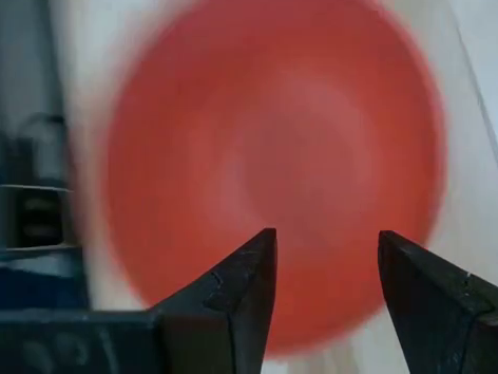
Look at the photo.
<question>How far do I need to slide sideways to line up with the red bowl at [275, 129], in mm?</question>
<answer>left 23 mm</answer>
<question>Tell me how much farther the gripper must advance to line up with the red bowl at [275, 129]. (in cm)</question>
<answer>roughly 9.1 cm</answer>
